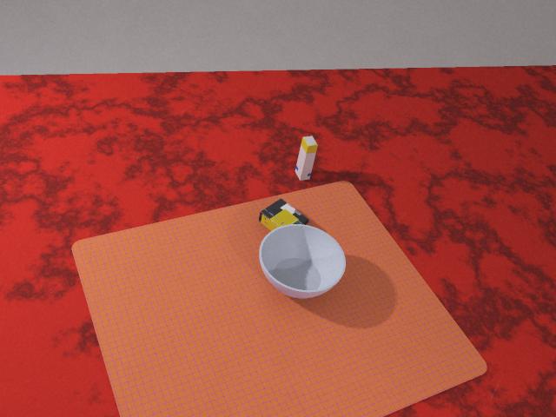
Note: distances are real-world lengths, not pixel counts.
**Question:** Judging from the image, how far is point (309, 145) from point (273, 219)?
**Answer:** 14.5 centimetres

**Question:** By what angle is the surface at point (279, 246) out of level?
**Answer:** 60°

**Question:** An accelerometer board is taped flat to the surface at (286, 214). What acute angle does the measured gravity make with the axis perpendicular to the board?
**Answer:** 0°

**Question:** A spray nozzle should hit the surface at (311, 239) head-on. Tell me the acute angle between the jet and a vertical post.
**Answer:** 66°

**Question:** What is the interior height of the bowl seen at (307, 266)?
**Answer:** 4.7 centimetres

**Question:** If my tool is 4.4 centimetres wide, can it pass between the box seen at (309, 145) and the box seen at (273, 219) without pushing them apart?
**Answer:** yes

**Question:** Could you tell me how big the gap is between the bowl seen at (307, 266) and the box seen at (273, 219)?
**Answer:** 1.4 centimetres

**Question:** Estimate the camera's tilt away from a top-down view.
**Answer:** 45°

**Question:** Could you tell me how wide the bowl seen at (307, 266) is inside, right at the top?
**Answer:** 11.9 centimetres

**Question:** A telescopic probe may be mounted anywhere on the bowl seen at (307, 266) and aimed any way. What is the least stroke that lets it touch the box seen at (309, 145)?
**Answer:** 15.4 centimetres

